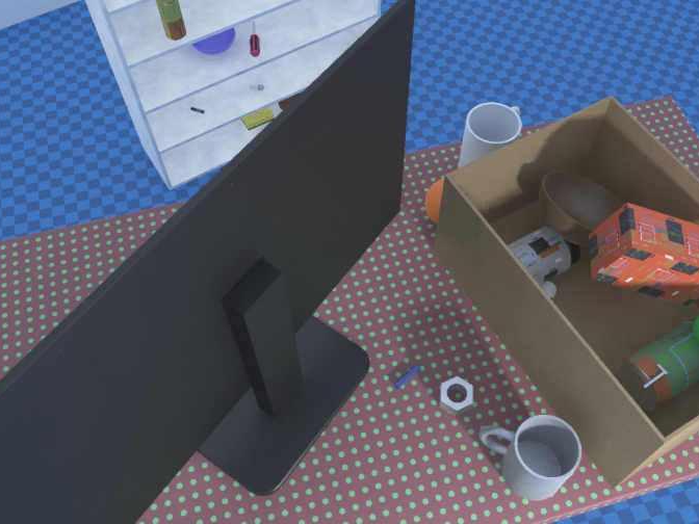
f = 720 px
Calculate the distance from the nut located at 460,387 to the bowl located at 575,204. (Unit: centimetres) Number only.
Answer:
30.0
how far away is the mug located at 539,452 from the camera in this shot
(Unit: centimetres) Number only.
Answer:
85.0
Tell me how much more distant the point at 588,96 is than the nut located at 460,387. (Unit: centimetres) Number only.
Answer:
156.5
